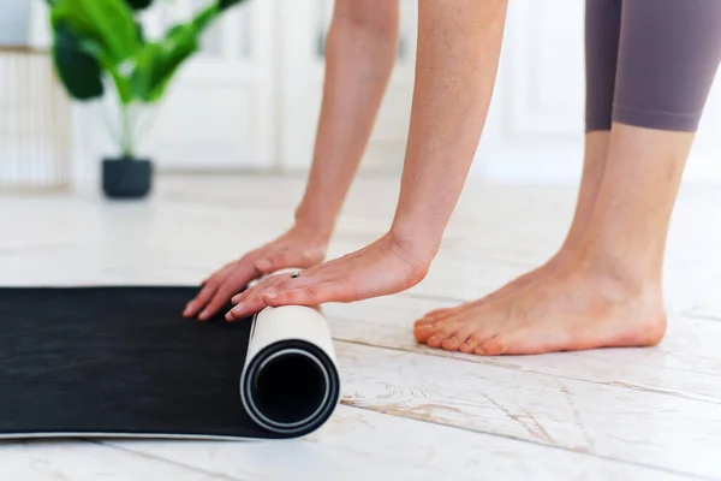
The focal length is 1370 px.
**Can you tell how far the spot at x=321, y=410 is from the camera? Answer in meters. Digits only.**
1.19

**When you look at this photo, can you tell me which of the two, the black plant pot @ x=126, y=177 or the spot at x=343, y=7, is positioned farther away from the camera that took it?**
black plant pot @ x=126, y=177

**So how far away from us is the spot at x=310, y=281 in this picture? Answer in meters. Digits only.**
1.39

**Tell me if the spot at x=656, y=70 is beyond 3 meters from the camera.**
No.

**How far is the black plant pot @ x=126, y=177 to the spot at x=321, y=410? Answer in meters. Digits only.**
2.50

